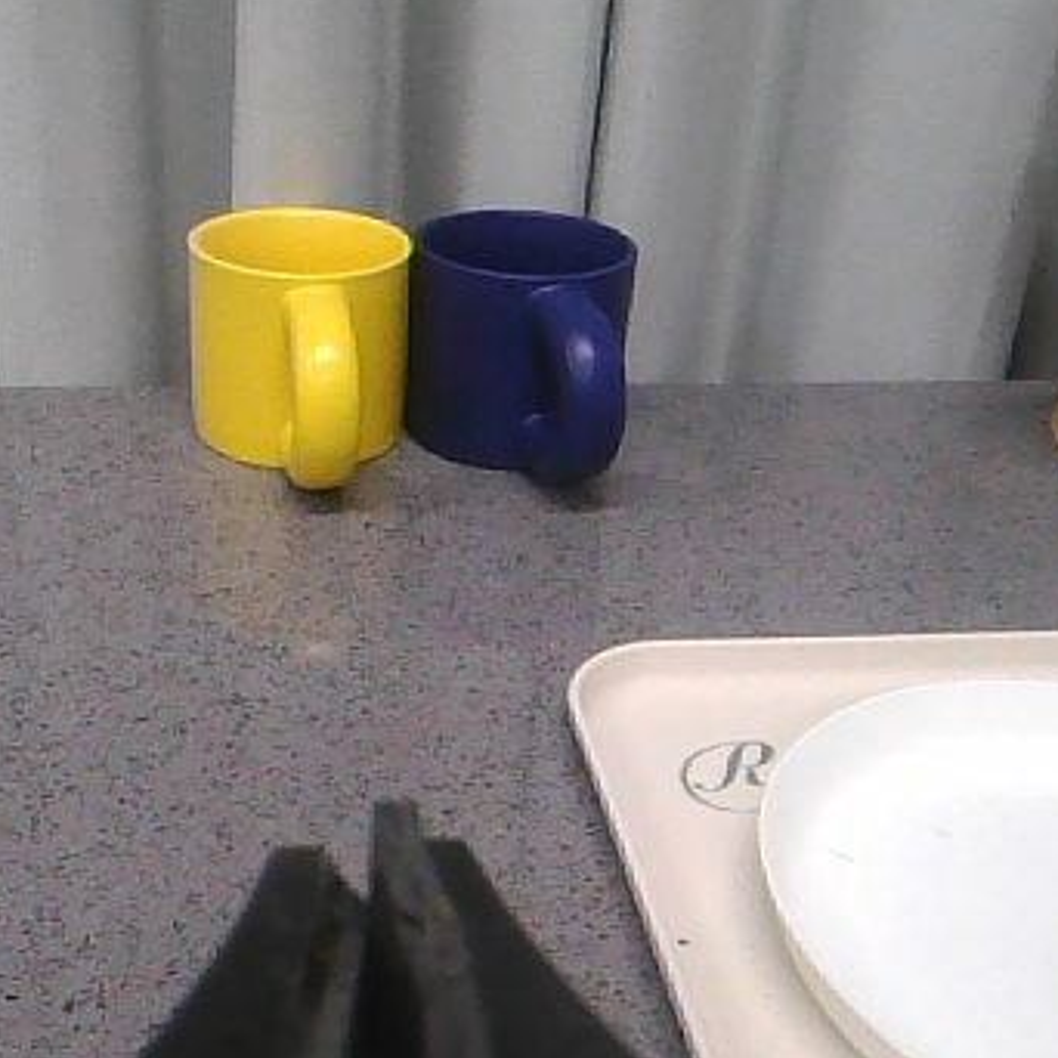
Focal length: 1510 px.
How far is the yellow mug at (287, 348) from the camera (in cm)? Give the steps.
Actual size ≈ 8.3 cm
Opposite edges: (193, 348), (403, 348)
Size in pixels = 403 - 193 = 210 px
Distance from the camera = focal length * actual size / size in pixels = 1510 * 8.3 / 210 = 59.7 cm
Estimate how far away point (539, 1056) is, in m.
0.085
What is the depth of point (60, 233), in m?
0.637
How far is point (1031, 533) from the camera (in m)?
0.568
